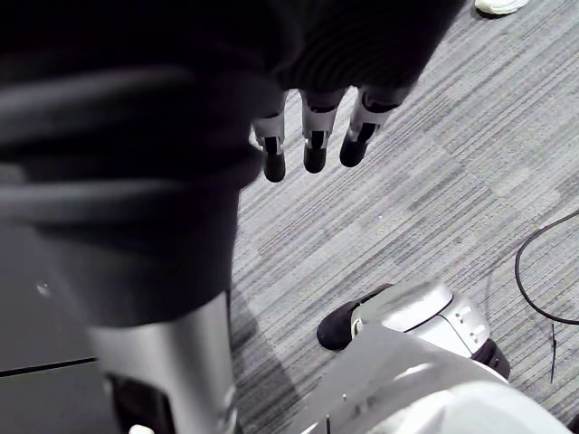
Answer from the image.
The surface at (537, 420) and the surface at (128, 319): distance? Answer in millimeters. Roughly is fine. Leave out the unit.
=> 105
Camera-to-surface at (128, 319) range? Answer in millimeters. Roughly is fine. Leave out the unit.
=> 64
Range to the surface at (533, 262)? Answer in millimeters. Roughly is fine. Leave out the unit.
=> 523
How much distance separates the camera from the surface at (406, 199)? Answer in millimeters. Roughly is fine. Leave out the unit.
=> 613
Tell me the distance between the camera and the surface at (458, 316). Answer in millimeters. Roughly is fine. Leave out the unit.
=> 234
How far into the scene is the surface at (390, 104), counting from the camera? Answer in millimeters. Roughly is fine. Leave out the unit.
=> 103
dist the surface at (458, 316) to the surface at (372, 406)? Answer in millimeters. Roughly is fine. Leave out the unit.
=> 189
